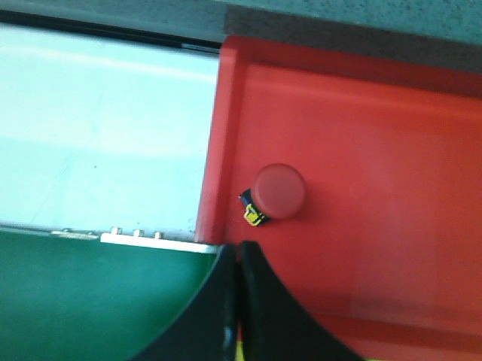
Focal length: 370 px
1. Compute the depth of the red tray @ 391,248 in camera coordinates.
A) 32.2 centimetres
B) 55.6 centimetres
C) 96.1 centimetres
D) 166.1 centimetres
A)
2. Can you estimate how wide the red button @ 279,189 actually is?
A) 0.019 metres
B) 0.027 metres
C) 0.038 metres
C)
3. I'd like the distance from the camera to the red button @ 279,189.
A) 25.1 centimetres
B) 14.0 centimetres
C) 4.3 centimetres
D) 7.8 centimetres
A)
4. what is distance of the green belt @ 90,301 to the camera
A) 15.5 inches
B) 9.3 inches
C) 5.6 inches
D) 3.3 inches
B)
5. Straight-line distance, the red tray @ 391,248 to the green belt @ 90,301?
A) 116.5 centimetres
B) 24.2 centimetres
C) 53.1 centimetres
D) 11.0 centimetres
B)
